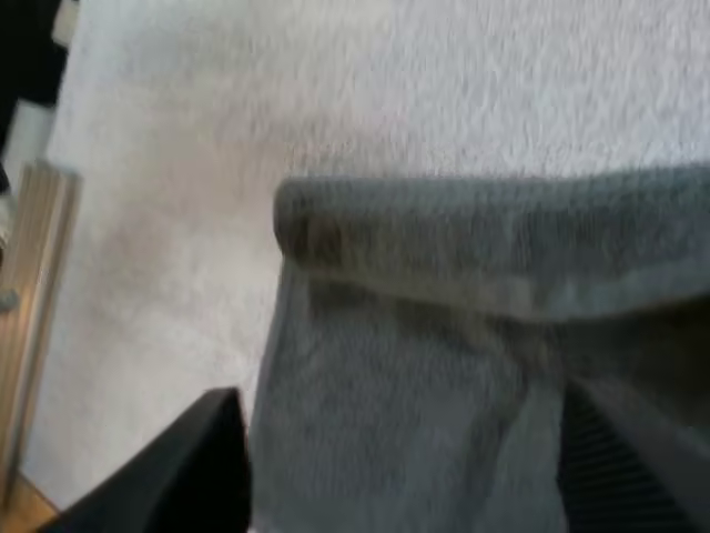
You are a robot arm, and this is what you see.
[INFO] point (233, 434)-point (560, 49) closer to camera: point (233, 434)
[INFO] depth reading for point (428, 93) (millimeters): 331
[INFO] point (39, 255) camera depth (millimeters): 546
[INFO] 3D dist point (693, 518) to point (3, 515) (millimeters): 611
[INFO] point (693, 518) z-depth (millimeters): 76
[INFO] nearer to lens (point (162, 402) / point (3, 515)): point (162, 402)
